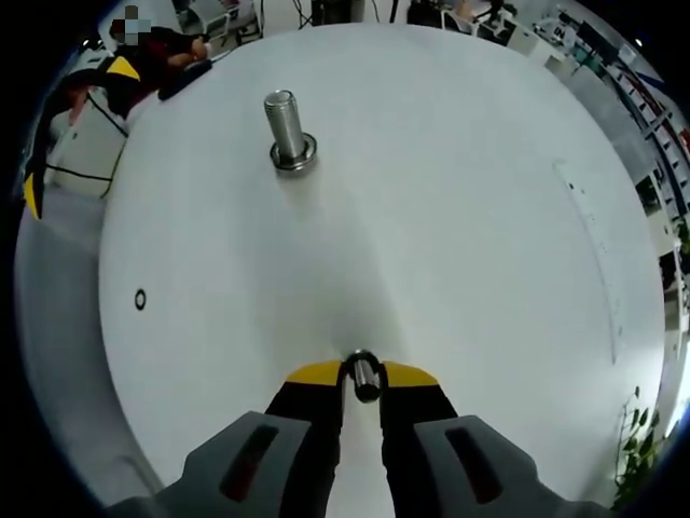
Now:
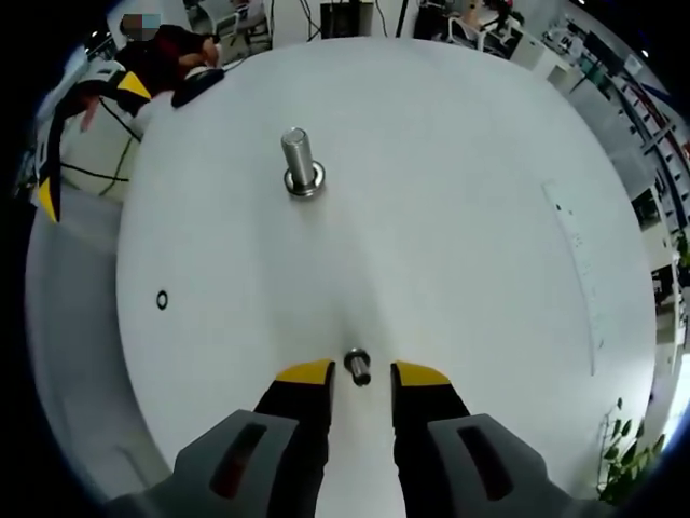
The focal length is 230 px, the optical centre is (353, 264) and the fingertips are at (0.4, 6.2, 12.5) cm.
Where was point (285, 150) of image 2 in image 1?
[269, 116]
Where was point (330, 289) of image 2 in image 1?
[326, 279]
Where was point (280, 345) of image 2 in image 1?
[270, 347]
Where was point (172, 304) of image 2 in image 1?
[152, 303]
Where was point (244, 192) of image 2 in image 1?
[229, 175]
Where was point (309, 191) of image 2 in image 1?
[299, 164]
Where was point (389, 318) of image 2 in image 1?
[399, 312]
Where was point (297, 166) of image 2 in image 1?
[283, 133]
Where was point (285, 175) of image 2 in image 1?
[271, 149]
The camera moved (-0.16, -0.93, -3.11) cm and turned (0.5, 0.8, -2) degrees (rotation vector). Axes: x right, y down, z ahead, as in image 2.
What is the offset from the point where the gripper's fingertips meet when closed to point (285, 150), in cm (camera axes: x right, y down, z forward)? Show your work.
Match in image 1: (269, 116)
Lens distortion: too large to triangulate
Depth by eye ≈ 14.3 cm
Right of the camera ≈ -4.8 cm
Down from the camera ≈ -8.1 cm
Offset = (right, down, depth) - fingertips = (-4.8, -8.1, 14.3) - (0.4, 6.2, 12.5) = (-5.2, -14.3, 1.8) cm
Between the fingers? no
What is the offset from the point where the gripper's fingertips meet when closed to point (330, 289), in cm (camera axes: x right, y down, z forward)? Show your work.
Match in image 1: (326, 279)
Lens distortion: small
With the camera's turn undone = (326, 279) rotated by (-0.5, -0.8, 2) degrees = (322, 280)
Shift in y = 280 - 289 = -9 px, too small to triangulate
Depth by eye ≈ 17.9 cm
Right of the camera = (x - centre x) × depth / focal length = (330 - 353) × 17.9 / 230 = -1.8 cm
Down from the camera = (y - centre y) × depth / focal length = (289 - 264) × 17.9 / 230 = 1.9 cm
Offset = (right, down, depth) - fingertips = (-1.8, 1.9, 17.9) - (0.4, 6.2, 12.5) = (-2.2, -4.3, 5.4) cm
Between the fingers? no
